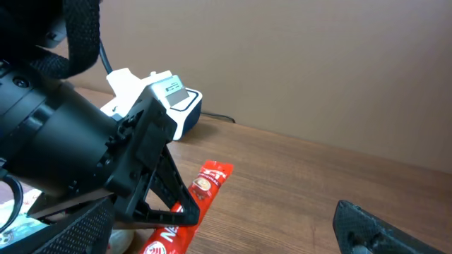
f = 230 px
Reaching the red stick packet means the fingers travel 1.6 in left, 3.0 in down and 1.9 in forward.
